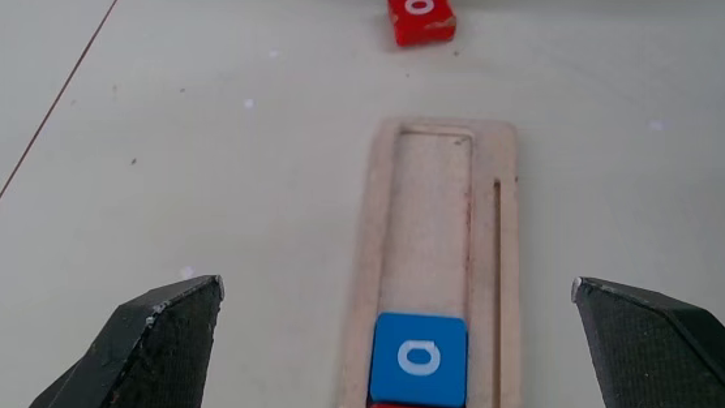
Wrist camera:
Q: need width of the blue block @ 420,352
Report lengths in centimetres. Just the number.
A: 3.1
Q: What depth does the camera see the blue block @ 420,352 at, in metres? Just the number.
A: 0.174
